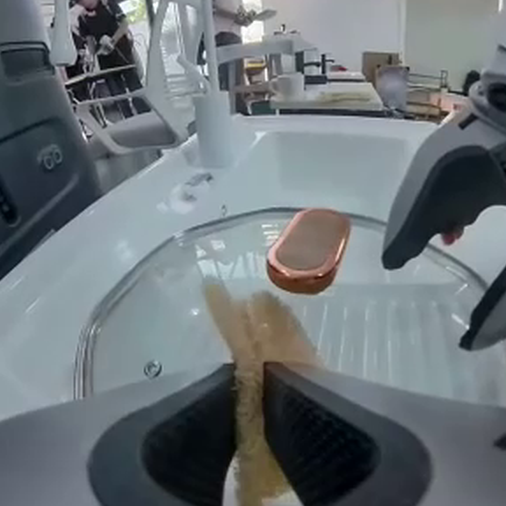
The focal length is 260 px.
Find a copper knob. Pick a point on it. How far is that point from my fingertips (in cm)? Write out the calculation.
Where the fingertips would meet: at (269, 347), depth ≈ 11.0 cm
Copper knob: at (310, 248), depth ≈ 13.3 cm
Forward = object depth - fingertip depth = 13.3 - 11.0 = 2.3 cm
Right of the fingertips ≈ 2.2 cm
Down from the fingertips ≈ -4.2 cm
Straight-line distance = √(forward² + right² + down²) = √(2.3² + 2.2² + (-4.2)²) = 5.3 cm
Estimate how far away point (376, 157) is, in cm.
51.6
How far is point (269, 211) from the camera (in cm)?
31.4
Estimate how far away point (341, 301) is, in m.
0.220
